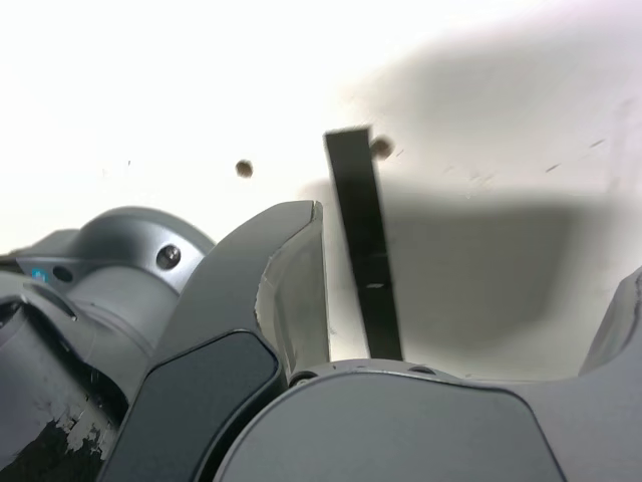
Guess how far the black strip near (362, 255) is from the lens. (in inches)
7.7 inches.

Does the gap between the lens and pixel (449, 18) exceed 12 inches? Write 1 for yes and 0 for no.
0

Camera-to-pixel (558, 144) range? (in inches)
5.9 inches, roughly.

What's the 3D distance pixel (513, 312) to the black strip near (362, 255)? (in inches)
About 3.2 inches apart.

Which is more close to camera, pixel (623, 116) or pixel (115, 253)?
Closer: pixel (623, 116)

Compute the depth of pixel (291, 23) in camera coordinates. (in inches)
5.8 inches from the camera.

Pixel (513, 312) — depth? (in inches)
7.6 inches from the camera.

Distance of pixel (195, 145) from the lens? (in inches)
7.2 inches.

